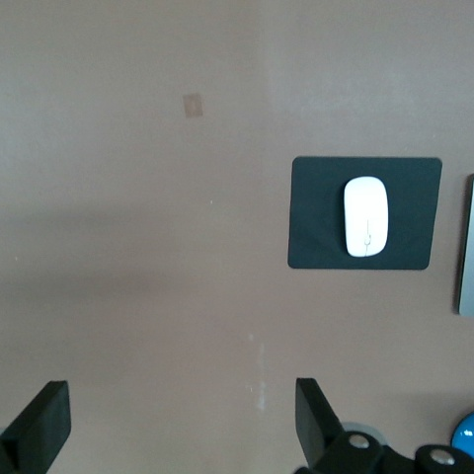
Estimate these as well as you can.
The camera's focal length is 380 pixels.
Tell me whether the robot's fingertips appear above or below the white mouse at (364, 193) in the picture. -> Below
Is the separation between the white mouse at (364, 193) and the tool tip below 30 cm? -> Nope
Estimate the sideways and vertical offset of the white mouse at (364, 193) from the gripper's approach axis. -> 22.5 cm right, then 9.6 cm up
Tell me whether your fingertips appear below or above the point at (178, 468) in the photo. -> Above
